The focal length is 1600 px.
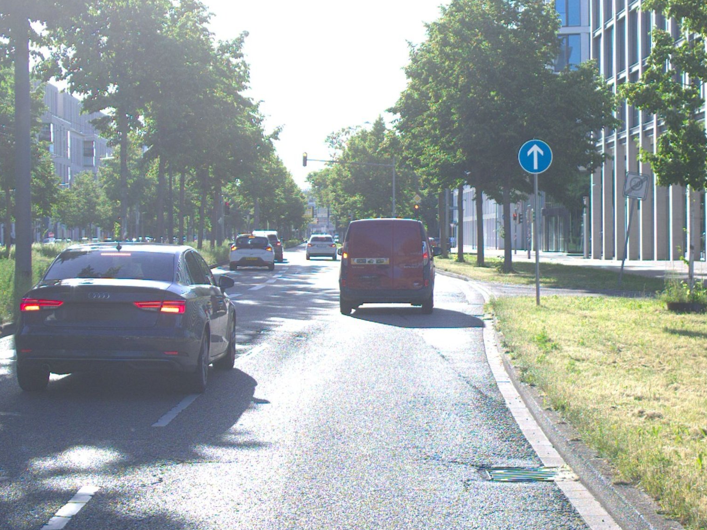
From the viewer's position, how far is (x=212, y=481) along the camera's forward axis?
9885mm

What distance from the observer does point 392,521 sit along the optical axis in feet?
27.9

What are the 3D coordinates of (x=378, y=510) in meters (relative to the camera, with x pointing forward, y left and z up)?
(8.91, -0.14, -1.36)

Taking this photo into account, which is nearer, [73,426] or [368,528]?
[368,528]

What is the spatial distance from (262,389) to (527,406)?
262cm

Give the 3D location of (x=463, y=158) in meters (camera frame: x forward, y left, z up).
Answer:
(67.46, -4.63, 4.48)

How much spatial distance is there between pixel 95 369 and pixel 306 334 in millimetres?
9592

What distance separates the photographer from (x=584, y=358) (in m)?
17.3

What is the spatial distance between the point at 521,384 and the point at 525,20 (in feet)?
135

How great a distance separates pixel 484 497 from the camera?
380 inches

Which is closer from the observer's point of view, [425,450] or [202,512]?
[202,512]

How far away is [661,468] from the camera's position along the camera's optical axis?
9.19 metres

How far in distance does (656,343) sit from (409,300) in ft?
34.0

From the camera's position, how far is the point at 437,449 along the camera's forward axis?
1150 cm

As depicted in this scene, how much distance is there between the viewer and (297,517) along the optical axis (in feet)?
28.2

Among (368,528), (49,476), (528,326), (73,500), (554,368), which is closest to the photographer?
(368,528)

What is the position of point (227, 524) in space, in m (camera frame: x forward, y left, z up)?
(8.34, 0.65, -1.34)

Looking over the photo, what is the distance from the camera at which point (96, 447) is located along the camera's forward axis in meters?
11.3

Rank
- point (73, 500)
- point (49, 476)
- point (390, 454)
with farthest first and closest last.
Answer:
point (390, 454) → point (49, 476) → point (73, 500)

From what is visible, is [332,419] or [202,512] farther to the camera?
[332,419]

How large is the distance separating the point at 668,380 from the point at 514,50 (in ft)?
129

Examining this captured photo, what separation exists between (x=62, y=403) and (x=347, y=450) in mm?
3580

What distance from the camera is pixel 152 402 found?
1412cm
